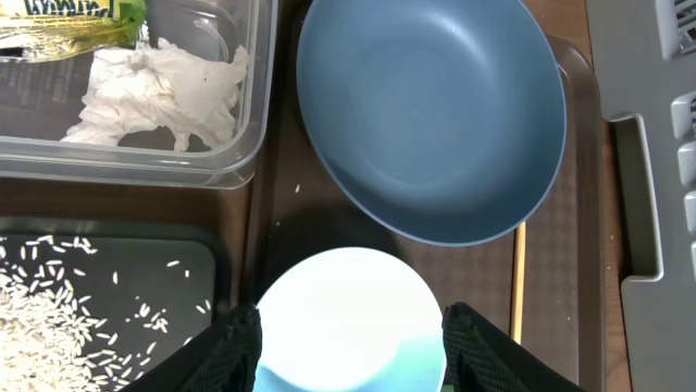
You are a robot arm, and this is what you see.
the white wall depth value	Not visible.
wrapper visible	Yes.
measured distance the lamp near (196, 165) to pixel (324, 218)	Not in the image.
measured depth of the tissue	18.0 cm.
dark blue plate position in the image	(430, 113)
closest to lens, the white-blue bowl or pixel (131, 63)	Pixel (131, 63).
